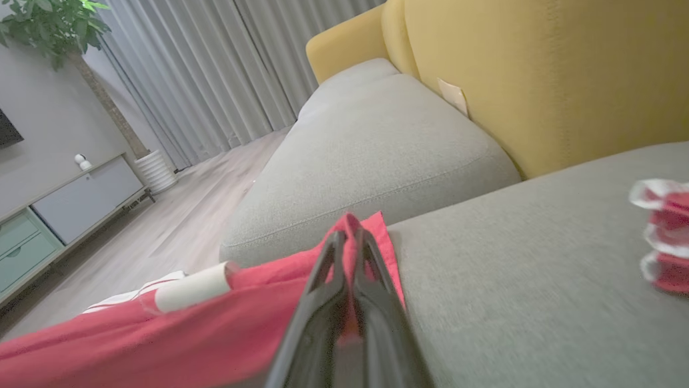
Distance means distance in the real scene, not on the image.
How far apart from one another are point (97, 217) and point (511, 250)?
2878 mm

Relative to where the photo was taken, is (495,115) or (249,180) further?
(249,180)

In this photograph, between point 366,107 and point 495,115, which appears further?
point 366,107

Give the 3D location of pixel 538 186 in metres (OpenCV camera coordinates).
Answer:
(0.196, -0.007, 0.330)

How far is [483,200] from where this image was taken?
35.1 centimetres

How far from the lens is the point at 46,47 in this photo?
265.3 centimetres

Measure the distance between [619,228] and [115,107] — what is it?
12.608 ft

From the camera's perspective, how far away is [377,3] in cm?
328.3

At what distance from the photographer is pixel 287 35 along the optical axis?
3.42 meters

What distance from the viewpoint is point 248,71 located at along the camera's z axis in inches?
140.21

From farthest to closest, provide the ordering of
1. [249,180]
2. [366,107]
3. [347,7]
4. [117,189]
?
[347,7]
[117,189]
[249,180]
[366,107]

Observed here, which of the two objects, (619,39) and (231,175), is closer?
(619,39)

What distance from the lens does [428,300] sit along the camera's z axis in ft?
0.76

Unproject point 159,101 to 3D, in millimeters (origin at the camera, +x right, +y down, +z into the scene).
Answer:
(-2068, -1032, 3708)

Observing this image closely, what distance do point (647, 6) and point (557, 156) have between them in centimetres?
18.5

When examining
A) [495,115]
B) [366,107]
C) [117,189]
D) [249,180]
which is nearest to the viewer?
[495,115]

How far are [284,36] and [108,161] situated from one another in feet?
6.61

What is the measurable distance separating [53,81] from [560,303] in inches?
149.20

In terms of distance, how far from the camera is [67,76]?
291.0cm

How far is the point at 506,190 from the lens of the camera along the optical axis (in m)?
0.35

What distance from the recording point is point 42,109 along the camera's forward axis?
8.446 feet

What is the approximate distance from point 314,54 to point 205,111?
1.72 metres

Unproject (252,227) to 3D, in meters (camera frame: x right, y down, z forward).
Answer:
(-0.168, 0.061, 0.596)
